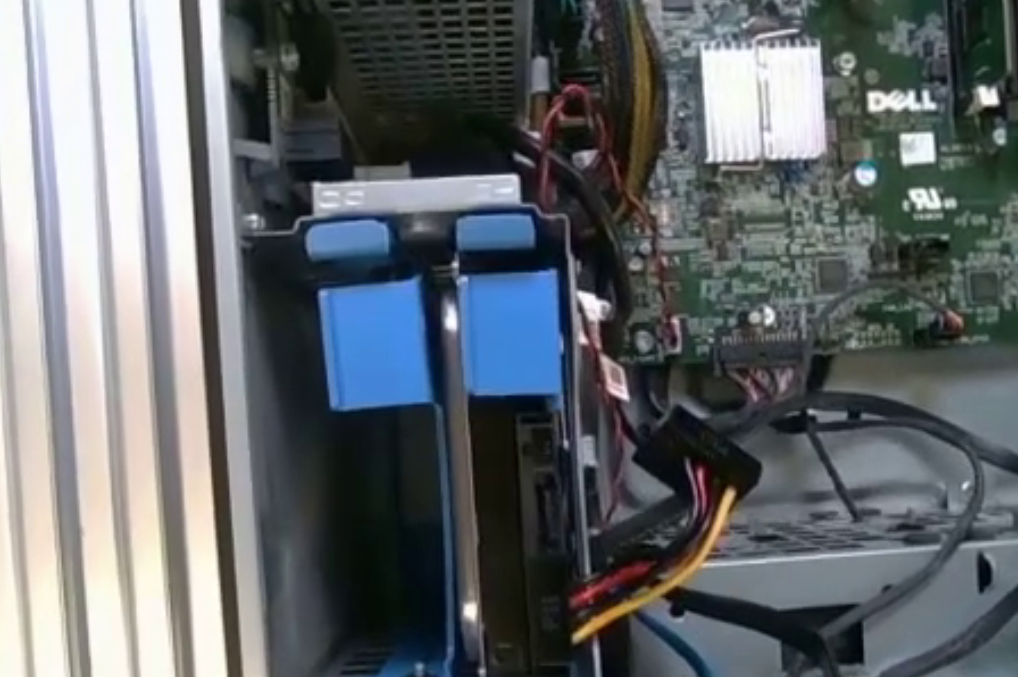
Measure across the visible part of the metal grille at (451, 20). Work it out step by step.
Actual span ≈ 5.0 cm
Opposite edges: (335, 27), (530, 16)
Span in pixels = √((530 − 335)² + (27 − 16)²) = 195 px
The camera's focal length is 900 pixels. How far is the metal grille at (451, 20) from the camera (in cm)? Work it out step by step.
Distance = focal length × actual span ÷ span in pixels = 900 × 5.0 ÷ 195 = 23.1 cm
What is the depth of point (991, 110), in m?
0.330
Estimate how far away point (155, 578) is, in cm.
34.4
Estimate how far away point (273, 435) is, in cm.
20.1
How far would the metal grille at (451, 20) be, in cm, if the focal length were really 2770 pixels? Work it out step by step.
Distance = focal length × actual span ÷ span in pixels = 2770 × 5.0 ÷ 195 = 71.0 cm
